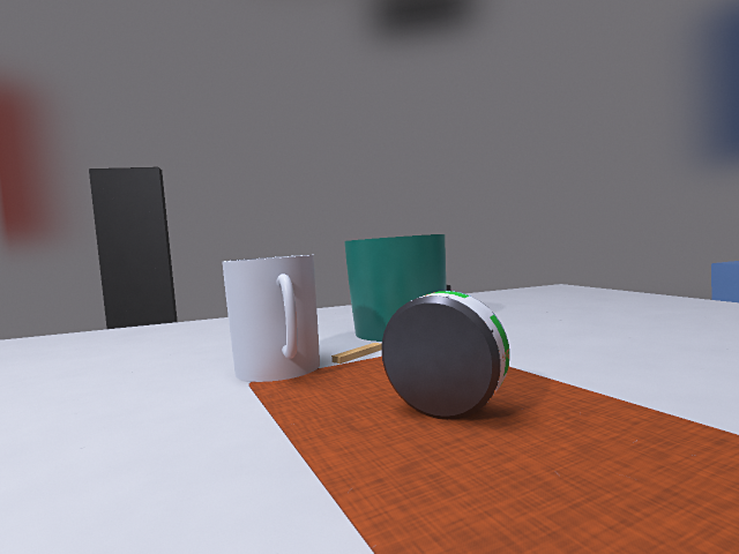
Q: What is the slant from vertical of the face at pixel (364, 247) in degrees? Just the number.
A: 1
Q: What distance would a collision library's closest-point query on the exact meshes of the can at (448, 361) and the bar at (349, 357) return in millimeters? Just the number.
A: 138
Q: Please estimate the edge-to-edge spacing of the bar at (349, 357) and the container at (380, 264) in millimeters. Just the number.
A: 35
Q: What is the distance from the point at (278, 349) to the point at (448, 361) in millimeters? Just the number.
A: 187
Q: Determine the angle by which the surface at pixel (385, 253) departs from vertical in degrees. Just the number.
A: 1
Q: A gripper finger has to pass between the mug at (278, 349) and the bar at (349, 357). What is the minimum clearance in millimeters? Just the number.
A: 14
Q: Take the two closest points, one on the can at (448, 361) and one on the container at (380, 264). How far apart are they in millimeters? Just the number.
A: 205
